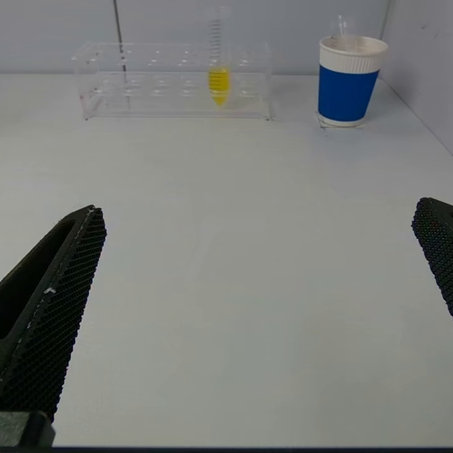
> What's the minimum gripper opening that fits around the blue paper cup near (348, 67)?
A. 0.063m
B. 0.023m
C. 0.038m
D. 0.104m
A
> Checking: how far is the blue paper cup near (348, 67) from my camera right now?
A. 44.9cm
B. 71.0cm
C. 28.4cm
A
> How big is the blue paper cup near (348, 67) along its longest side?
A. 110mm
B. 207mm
A
